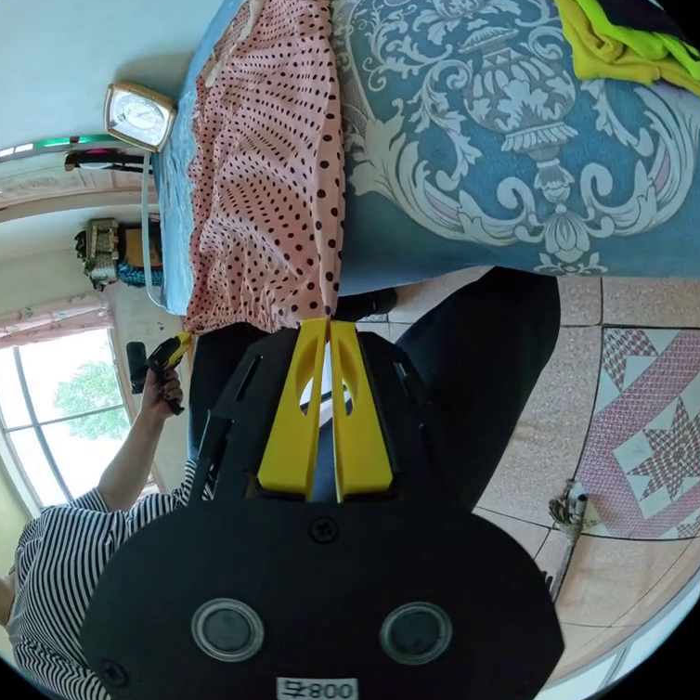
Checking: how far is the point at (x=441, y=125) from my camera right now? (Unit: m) around 0.15 meters
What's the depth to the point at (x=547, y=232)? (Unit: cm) around 14 centimeters
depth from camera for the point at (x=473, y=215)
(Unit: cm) around 16 centimeters
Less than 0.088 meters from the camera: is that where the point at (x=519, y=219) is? no
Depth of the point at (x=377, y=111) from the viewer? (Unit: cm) around 18 centimeters
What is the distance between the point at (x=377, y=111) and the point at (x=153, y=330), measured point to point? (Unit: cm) around 424 centimeters
